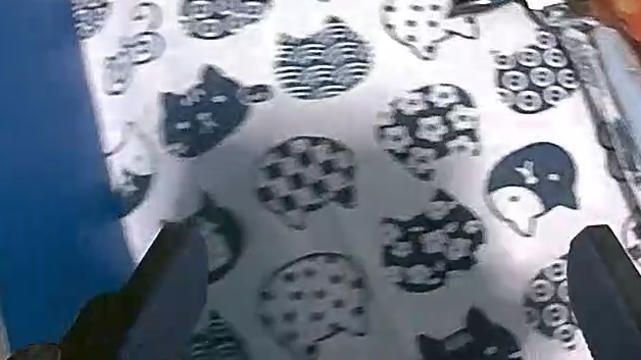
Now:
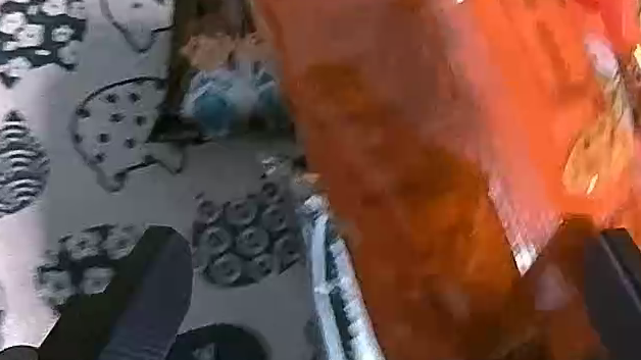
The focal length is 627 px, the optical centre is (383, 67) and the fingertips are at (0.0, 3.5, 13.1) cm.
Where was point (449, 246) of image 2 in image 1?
out of view
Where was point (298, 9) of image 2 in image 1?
out of view
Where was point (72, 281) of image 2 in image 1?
[409, 132]
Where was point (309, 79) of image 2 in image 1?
out of view
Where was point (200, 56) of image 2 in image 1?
out of view
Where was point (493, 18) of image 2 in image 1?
out of view
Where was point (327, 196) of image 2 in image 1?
out of view
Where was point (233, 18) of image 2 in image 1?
out of view
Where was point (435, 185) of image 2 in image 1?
out of view
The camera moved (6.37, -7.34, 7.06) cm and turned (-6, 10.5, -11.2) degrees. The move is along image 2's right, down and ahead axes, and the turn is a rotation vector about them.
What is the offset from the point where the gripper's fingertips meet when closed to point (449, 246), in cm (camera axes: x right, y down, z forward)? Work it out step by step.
Same point in image 1: out of view, so can't triangulate
Depth ≈ 13.0 cm
Right of the camera = (x − centre x) × depth ÷ focal length = (449 − 383) × 13.0 ÷ 627 = 1.4 cm
Down from the camera = (y − centre y) × depth ÷ focal length = (246 − 67) × 13.0 ÷ 627 = 3.7 cm
Offset = (right, down, depth) − fingertips = (1.4, 3.7, 13.0) − (0.0, 3.5, 13.1) = (1.4, 0.2, -0.1) cm
Between the fingers? yes
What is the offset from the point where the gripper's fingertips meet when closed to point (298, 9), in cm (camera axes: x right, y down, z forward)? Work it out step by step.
Same point in image 1: out of view, so can't triangulate
Depth ≈ 14.5 cm
Right of the camera = (x − centre x) × depth ÷ focal length = (298 − 383) × 14.5 ÷ 627 = -2.0 cm
Down from the camera = (y − centre y) × depth ÷ focal length = (9 − 67) × 14.5 ÷ 627 = -1.3 cm
Offset = (right, down, depth) − fingertips = (-2.0, -1.3, 14.5) − (0.0, 3.5, 13.1) = (-2.0, -4.8, 1.4) cm
Between the fingers? no
